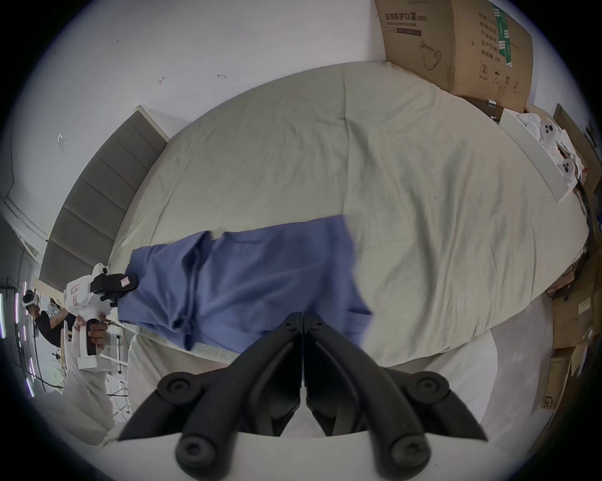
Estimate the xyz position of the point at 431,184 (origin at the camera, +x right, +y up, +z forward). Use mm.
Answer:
(188, 81, 204)

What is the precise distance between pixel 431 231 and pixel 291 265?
0.577 feet

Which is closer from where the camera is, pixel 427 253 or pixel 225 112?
pixel 427 253

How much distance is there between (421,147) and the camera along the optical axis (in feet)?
0.773

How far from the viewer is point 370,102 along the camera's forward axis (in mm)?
336

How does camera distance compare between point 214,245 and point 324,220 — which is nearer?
point 324,220

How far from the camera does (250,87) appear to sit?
2.430 feet

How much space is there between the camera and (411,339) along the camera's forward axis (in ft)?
0.465

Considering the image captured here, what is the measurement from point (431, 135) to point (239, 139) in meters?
0.461

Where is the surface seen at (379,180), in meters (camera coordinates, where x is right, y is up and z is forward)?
(0.113, 0.087, 0.230)

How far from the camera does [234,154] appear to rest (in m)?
0.387

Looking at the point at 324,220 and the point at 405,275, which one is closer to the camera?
the point at 405,275

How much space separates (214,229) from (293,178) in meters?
0.162

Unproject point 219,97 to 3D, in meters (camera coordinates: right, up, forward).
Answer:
(-0.485, 0.856, 0.761)

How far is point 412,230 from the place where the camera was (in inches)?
7.37

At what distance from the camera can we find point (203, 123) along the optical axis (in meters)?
0.677

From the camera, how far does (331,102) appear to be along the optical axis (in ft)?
1.243

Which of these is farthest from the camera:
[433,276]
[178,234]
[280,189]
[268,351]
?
[178,234]

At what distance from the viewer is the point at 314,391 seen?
71mm

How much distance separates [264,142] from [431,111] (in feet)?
1.364

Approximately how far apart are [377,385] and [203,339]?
248mm

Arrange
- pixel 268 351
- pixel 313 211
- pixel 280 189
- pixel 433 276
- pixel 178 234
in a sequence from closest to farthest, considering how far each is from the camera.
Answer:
pixel 268 351
pixel 433 276
pixel 313 211
pixel 280 189
pixel 178 234

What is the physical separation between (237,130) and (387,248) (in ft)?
1.718
